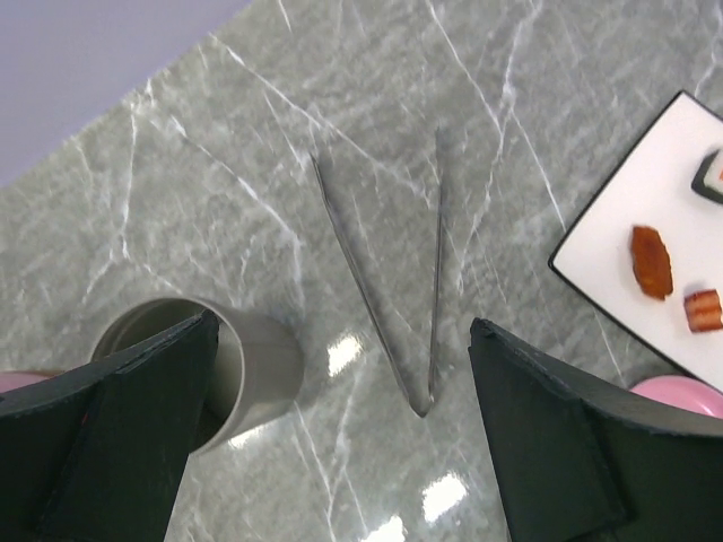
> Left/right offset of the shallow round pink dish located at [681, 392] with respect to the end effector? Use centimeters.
27.9 to the right
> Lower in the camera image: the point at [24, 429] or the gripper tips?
the point at [24, 429]
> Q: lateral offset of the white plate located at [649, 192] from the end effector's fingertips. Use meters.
0.268 to the right
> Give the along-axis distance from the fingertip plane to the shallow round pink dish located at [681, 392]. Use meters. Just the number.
0.081
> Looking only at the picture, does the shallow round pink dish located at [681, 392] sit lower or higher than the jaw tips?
lower
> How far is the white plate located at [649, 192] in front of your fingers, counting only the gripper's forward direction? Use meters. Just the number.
0.236
